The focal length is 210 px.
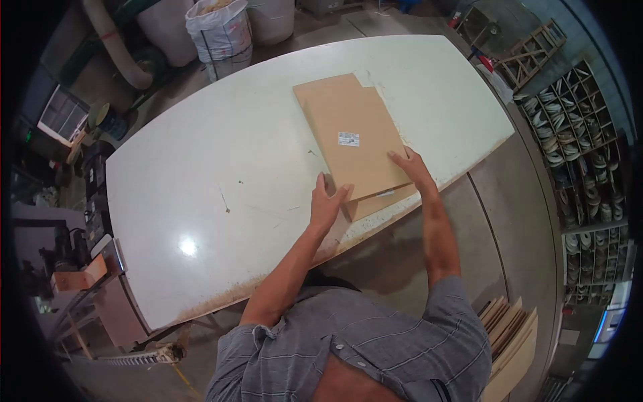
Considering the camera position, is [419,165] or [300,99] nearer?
[419,165]

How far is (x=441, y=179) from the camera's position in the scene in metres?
0.659

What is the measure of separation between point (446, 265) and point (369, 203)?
0.282 meters

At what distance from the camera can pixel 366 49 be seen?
0.758m

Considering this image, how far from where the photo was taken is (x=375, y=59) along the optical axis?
2.479ft

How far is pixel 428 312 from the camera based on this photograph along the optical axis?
11.25 inches

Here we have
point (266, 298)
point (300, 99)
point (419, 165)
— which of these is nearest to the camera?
point (266, 298)

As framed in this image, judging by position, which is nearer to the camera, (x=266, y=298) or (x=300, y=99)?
(x=266, y=298)

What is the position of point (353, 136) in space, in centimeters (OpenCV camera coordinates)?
(7.4, -15.9, 57.9)

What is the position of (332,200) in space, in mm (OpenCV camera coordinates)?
(10, 21, 486)

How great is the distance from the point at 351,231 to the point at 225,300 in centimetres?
43.6

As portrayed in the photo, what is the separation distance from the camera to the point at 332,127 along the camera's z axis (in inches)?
24.31

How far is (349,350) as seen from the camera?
213 mm

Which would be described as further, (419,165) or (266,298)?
(419,165)

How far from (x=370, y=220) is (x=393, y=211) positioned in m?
0.083

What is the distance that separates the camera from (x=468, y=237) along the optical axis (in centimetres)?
153.0

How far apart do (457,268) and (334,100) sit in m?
0.614

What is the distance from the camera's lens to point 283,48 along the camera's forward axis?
6.473ft

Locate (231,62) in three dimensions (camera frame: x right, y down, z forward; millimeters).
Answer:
(-860, -1160, 1447)

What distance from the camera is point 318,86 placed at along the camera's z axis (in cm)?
67.0

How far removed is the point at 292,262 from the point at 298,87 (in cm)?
57.5

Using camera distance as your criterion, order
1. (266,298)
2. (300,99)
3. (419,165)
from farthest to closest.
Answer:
(300,99), (419,165), (266,298)

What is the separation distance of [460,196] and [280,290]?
5.625ft
